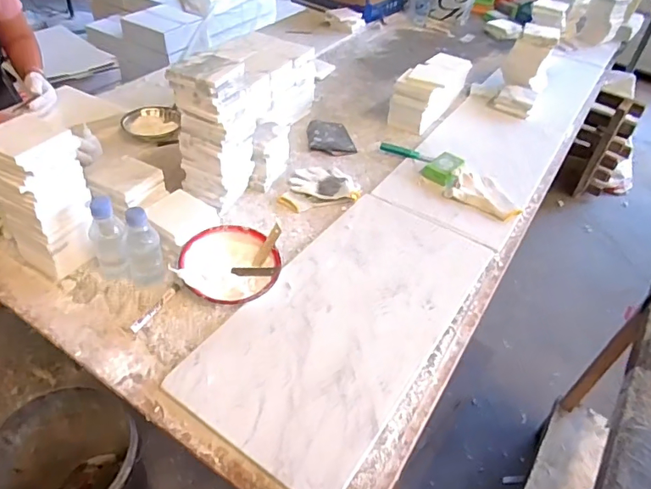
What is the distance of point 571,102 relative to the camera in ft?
5.273

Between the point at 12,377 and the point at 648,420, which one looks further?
the point at 12,377

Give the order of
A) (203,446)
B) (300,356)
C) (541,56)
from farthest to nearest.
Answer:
(541,56) > (300,356) > (203,446)

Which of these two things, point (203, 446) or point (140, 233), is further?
point (140, 233)

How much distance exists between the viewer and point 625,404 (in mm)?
863

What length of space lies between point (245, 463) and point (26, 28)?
4.420 feet

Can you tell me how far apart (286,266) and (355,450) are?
365mm

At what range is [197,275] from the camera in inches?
32.20

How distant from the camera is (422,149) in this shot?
1278 mm

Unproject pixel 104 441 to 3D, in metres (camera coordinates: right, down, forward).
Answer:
(-0.641, 0.569, 1.374)

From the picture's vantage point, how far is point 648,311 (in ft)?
3.408

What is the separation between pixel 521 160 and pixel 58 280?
1.108 metres

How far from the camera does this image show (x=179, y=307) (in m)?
0.831

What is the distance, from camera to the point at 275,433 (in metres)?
0.672

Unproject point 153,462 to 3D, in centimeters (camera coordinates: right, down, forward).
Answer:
(-50.3, 63.3, 138.4)

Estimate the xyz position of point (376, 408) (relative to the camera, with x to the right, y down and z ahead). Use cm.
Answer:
(7.6, 24.4, 71.5)

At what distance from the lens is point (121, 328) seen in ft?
2.655

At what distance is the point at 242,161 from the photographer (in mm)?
982

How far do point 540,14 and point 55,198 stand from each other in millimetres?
1745

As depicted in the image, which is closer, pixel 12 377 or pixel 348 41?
pixel 12 377

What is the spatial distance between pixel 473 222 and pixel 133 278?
714 millimetres

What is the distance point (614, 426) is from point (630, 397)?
6.9 centimetres

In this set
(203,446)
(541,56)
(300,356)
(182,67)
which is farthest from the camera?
(541,56)
